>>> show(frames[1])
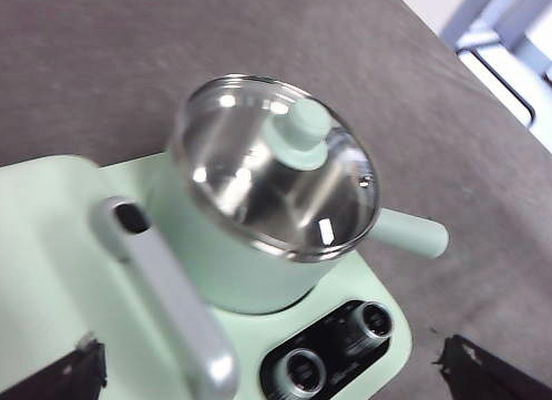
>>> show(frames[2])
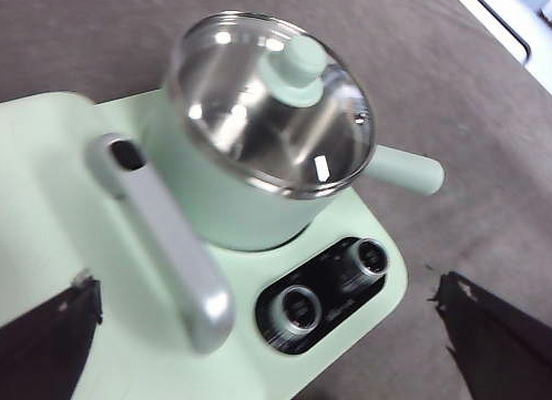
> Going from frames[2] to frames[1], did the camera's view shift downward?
no
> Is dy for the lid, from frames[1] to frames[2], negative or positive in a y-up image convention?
positive
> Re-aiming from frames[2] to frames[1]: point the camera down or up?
up
